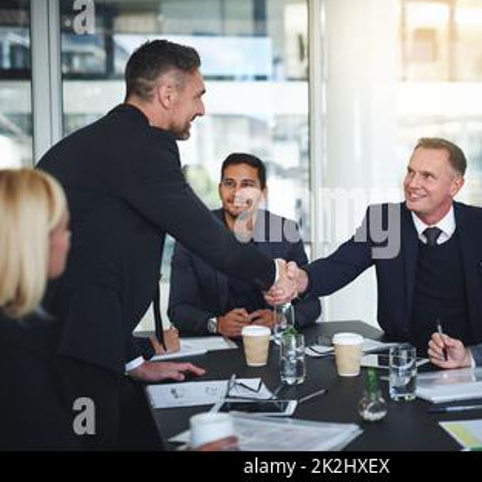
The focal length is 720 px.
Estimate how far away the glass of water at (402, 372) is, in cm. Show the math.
Opposite edges: (402, 343), (402, 400)
Real span across the view ~ 14.8 cm
Apparent span = 400 - 343 = 57 px
Depth = focal length * real span / apparent span = 720 * 14.8 / 57 = 186.9 cm
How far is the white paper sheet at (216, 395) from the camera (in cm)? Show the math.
Opposite edges: (148, 396), (268, 388)
Real span across the view ~ 32.6 cm
Apparent span = sqrt((268 - 148)**2 + (396 - 388)**2) = 120 px
Depth = focal length * real span / apparent span = 720 * 32.6 / 120 = 195.6 cm
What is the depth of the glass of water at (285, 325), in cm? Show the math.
Opposite edges: (279, 305), (279, 344)
Real span across the view ~ 14.8 cm
Apparent span = 344 - 305 = 39 px
Depth = focal length * real span / apparent span = 720 * 14.8 / 39 = 273.2 cm
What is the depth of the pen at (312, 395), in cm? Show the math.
Opposite edges: (298, 401), (327, 389)
Real span across the view ~ 8.4 cm
Apparent span = sqrt((327 - 298)**2 + (401 - 389)**2) = 31 px
Depth = focal length * real span / apparent span = 720 * 8.4 / 31 = 195.1 cm
